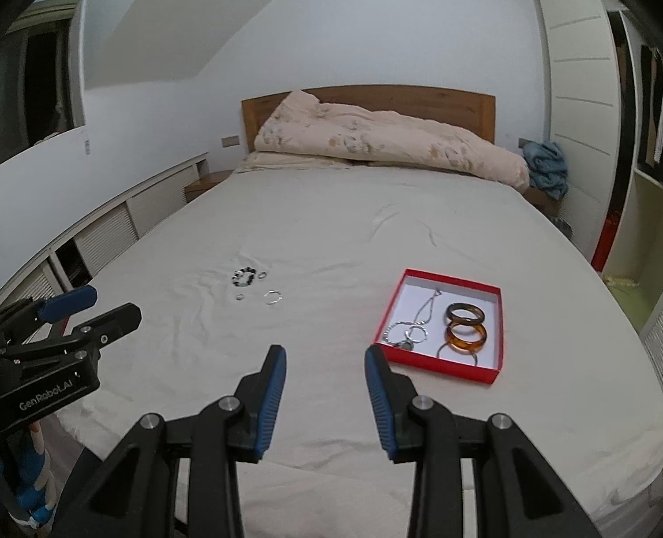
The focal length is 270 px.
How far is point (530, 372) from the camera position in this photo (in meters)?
0.34

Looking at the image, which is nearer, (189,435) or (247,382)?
(189,435)

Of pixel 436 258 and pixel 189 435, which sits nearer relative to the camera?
pixel 189 435

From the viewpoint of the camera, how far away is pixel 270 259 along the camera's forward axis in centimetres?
67.7

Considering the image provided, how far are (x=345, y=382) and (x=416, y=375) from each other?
0.11m

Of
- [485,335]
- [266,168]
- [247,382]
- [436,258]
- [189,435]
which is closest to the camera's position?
[189,435]

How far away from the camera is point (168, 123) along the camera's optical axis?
151.9 cm

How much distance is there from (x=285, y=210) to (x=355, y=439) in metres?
0.81

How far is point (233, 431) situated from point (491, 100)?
81.41 inches

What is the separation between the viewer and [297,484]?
0.783ft

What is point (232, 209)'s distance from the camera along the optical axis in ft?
3.38

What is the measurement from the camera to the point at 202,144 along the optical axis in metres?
1.96

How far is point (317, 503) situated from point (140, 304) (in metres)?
0.60

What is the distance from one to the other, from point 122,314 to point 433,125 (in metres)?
1.76

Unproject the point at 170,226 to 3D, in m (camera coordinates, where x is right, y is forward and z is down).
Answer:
(-0.667, 0.978, -0.183)

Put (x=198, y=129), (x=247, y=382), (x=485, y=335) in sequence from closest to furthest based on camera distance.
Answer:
(x=247, y=382)
(x=485, y=335)
(x=198, y=129)

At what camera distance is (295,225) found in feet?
2.76

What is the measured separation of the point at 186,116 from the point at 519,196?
2310mm

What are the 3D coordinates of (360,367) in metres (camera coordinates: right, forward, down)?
(0.045, 0.394, 0.150)

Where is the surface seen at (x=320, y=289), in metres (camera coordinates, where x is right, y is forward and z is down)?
(-0.022, 0.563, 0.042)

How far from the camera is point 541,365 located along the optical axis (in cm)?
34.1

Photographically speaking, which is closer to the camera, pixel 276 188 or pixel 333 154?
pixel 276 188

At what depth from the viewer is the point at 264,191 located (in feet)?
3.97
